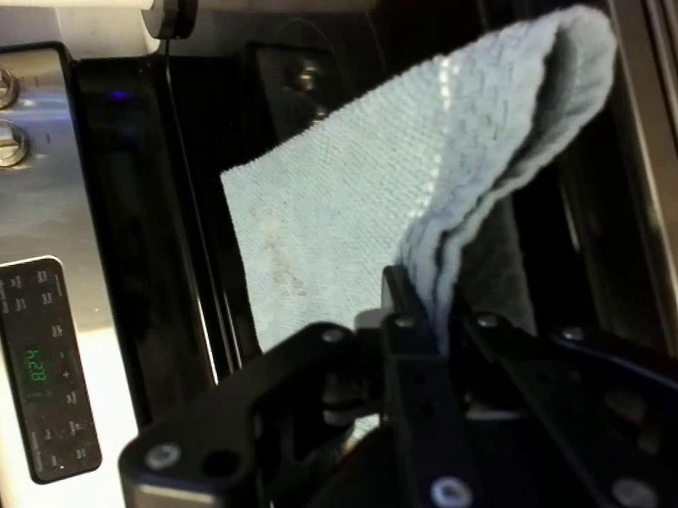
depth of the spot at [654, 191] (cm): 21.7
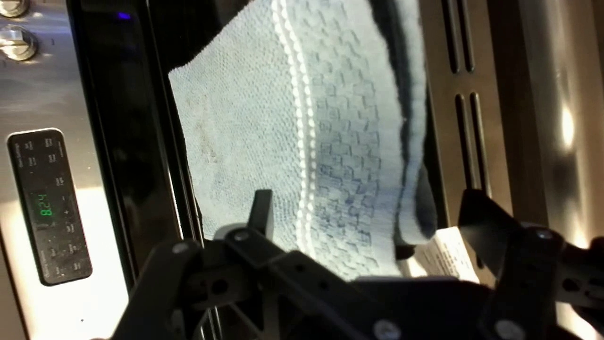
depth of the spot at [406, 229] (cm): 14.1
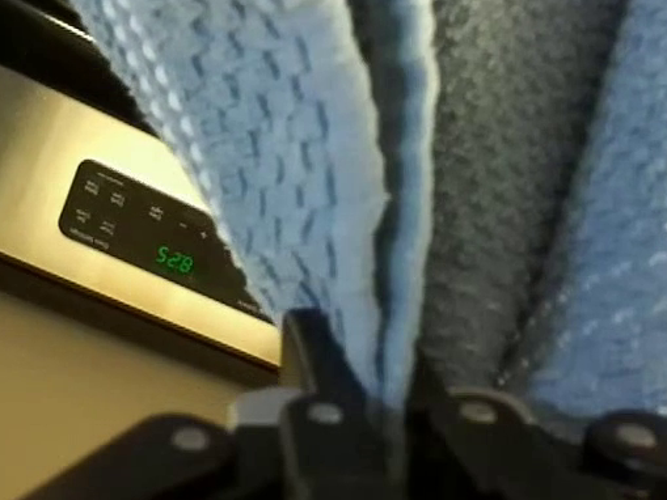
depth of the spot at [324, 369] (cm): 14.7
